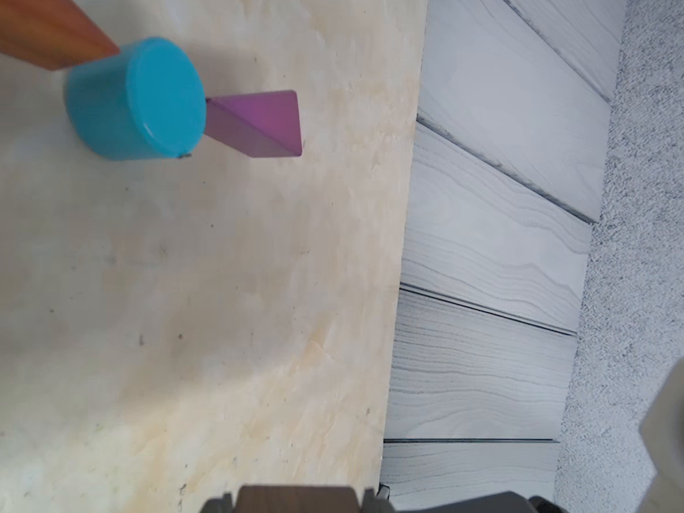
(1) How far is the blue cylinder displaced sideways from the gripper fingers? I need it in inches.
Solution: The horizontal offset in the image from the tool tip to the blue cylinder is 1.4 inches left.
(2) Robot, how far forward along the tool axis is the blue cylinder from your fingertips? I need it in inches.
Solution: Moving straight along its axis, the tool tip reaches the level of the blue cylinder after 1.6 inches.
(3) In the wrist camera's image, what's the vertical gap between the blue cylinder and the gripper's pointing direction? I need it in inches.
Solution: According to the wrist camera, the blue cylinder sits relative to the claw's center line at 3.3 inches up.
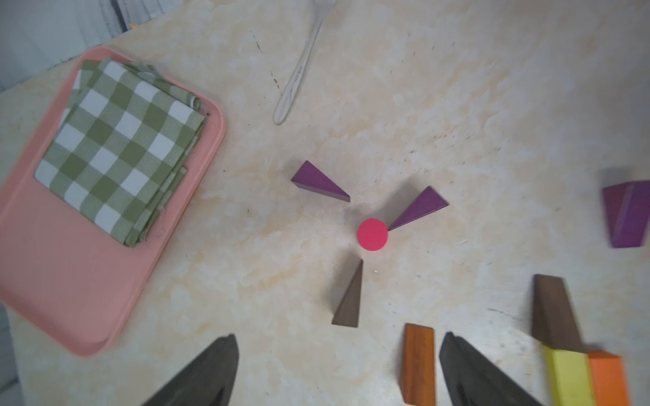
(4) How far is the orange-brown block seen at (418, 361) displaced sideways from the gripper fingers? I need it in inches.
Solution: The horizontal offset in the image from the tool tip to the orange-brown block seen at (418, 361) is 3.2 inches right.
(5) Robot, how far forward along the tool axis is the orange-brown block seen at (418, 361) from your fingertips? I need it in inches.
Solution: Moving straight along its axis, the tool tip reaches the level of the orange-brown block seen at (418, 361) after 2.8 inches.
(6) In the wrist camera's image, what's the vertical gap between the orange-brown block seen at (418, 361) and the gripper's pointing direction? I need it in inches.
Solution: According to the wrist camera, the orange-brown block seen at (418, 361) sits relative to the claw's center line at 5.0 inches down.
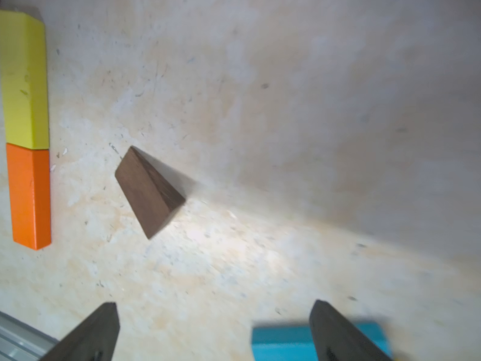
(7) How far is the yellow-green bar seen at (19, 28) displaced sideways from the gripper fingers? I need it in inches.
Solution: The horizontal offset in the image from the tool tip to the yellow-green bar is 5.4 inches left.
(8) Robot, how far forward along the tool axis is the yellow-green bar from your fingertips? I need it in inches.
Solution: Moving straight along its axis, the tool tip reaches the level of the yellow-green bar after 4.3 inches.
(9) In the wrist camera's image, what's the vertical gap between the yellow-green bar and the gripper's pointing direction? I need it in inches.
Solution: According to the wrist camera, the yellow-green bar sits relative to the claw's center line at 4.6 inches up.
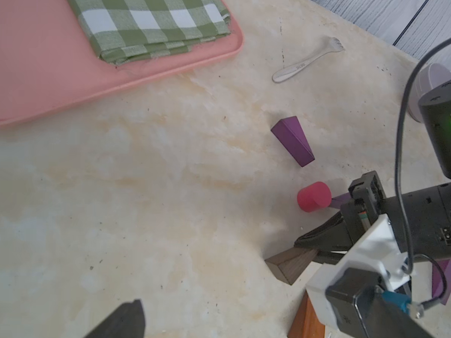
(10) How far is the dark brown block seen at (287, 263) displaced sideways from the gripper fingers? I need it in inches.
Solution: The horizontal offset in the image from the tool tip to the dark brown block seen at (287, 263) is 1.5 inches right.
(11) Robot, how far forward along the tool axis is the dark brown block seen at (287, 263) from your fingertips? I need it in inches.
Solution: Moving straight along its axis, the tool tip reaches the level of the dark brown block seen at (287, 263) after 4.9 inches.
